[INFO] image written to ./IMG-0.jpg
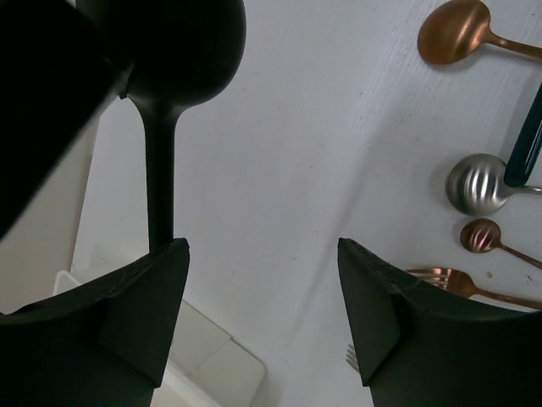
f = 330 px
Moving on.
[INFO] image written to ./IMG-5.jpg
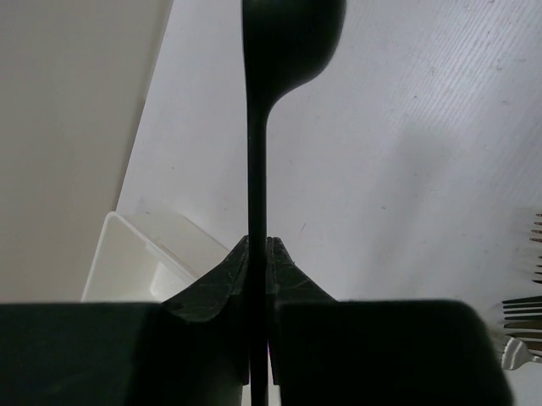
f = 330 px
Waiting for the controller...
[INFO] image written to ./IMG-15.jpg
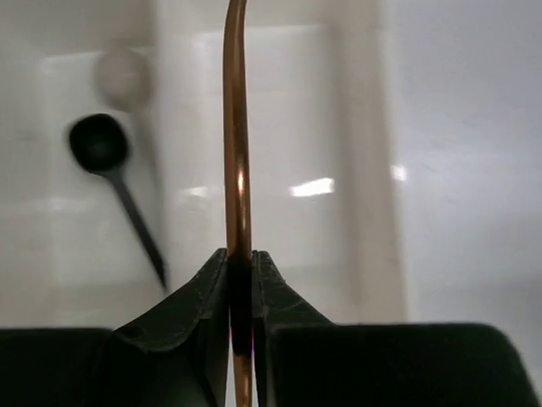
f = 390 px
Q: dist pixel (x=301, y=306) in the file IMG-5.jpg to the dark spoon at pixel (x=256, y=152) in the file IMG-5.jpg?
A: 2.7 inches
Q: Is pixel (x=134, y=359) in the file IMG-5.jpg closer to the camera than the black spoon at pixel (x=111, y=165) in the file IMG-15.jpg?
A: yes
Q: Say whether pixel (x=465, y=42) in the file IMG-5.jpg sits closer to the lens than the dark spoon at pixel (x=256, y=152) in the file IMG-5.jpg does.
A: no
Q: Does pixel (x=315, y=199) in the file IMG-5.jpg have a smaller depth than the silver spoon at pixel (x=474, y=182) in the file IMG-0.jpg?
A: no
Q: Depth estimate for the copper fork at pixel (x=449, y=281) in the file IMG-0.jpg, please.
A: 10.9 inches
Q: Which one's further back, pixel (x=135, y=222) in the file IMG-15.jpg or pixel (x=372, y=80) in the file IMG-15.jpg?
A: pixel (x=135, y=222) in the file IMG-15.jpg
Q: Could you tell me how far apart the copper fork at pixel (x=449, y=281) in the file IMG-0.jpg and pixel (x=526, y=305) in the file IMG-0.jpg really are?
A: 2.2 inches
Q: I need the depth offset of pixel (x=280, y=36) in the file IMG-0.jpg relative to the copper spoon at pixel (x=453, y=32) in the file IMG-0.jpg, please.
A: 2.8 inches
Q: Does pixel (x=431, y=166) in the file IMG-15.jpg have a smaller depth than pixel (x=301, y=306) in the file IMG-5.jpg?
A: no
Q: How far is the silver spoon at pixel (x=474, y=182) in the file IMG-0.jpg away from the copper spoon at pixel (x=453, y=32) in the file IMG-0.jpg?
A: 4.5 inches
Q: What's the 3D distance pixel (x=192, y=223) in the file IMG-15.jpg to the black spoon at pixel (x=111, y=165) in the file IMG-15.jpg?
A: 3.6 inches
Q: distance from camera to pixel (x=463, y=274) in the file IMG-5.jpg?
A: 10.5 inches
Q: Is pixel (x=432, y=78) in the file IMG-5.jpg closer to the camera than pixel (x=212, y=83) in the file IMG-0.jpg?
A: no
